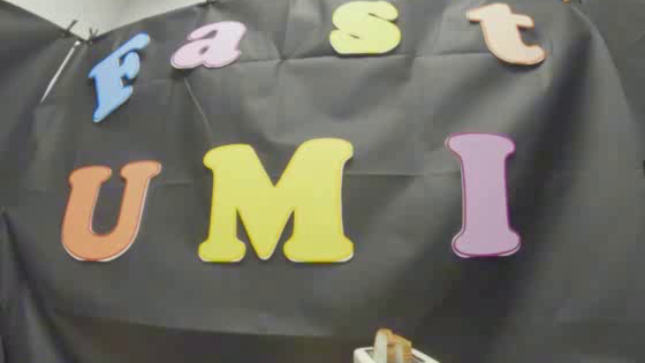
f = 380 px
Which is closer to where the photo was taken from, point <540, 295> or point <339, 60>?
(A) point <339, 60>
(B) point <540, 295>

(B)

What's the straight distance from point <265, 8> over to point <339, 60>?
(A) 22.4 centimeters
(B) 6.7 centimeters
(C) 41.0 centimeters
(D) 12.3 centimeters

(C)

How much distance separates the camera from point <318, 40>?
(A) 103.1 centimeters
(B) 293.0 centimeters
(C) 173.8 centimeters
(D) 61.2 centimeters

(A)

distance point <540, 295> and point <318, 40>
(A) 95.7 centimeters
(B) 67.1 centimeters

(A)

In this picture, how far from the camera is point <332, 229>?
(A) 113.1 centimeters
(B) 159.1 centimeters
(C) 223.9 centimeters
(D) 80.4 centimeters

(D)

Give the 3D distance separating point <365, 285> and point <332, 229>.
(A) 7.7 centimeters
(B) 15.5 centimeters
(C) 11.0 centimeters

(B)

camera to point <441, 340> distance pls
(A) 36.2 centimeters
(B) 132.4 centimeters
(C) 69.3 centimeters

(C)

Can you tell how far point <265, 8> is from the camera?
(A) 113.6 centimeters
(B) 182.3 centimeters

(A)

